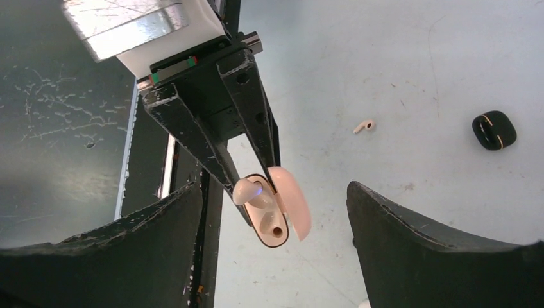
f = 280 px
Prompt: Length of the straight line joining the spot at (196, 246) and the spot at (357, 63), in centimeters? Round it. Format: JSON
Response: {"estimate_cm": 37}

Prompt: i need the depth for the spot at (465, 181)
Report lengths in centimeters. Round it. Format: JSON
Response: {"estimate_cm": 38}

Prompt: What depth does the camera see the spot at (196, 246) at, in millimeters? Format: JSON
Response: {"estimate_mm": 401}

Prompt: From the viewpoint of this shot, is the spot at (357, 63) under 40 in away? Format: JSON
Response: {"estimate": true}

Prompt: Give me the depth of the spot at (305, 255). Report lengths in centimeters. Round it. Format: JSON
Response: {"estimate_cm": 38}

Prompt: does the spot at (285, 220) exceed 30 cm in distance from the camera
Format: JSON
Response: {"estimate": false}

